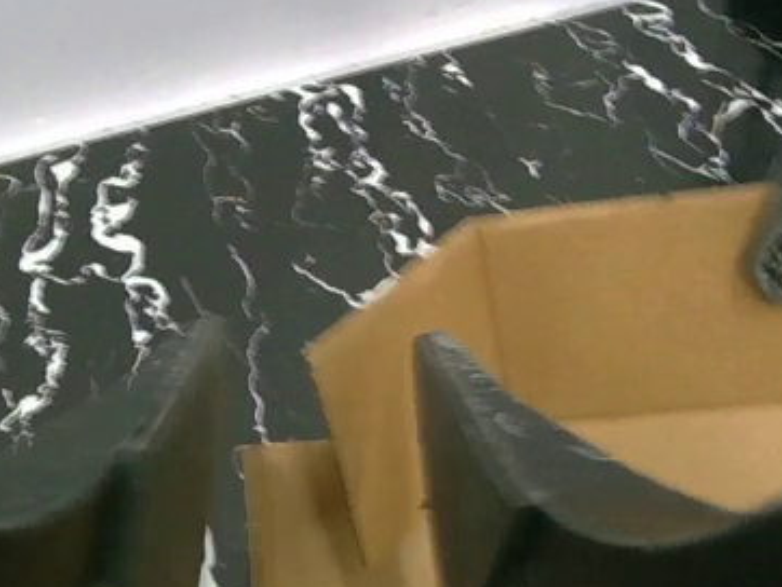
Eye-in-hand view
- whats the distance gripper tips -> the paper box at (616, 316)
1: 4.3 cm
2: 7.8 cm
- 2: 7.8 cm
